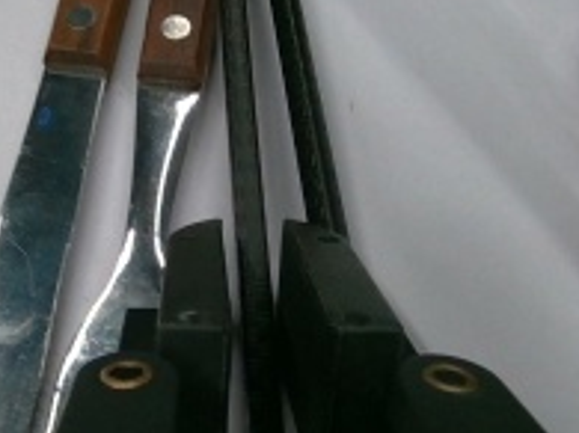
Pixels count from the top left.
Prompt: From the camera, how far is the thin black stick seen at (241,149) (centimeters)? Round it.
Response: 11 centimetres

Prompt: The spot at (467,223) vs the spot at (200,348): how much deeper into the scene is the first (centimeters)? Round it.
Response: 5 centimetres

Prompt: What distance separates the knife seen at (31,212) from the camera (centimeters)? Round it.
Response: 11 centimetres

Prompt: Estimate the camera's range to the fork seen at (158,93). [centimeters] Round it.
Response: 12 centimetres

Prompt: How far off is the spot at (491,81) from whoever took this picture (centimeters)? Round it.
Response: 14 centimetres

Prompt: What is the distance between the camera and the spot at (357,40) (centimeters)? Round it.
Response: 14 centimetres

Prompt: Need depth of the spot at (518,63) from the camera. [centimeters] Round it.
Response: 14 centimetres

